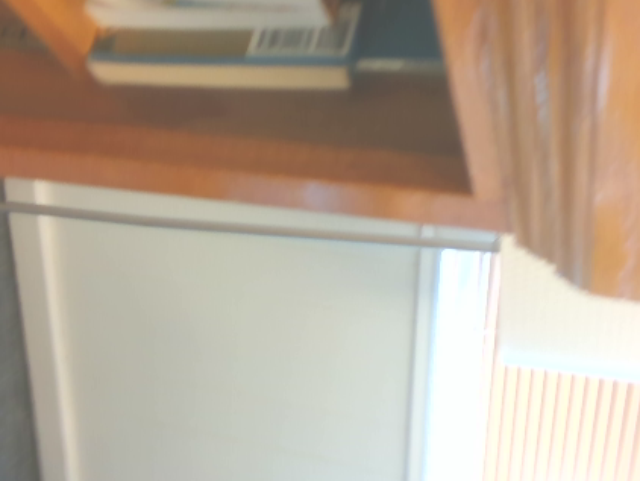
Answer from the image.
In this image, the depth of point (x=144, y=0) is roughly 0.445m.
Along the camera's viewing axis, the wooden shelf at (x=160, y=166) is 0.461m out.
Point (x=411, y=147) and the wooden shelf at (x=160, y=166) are 0.127m apart.
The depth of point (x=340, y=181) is 0.434m.
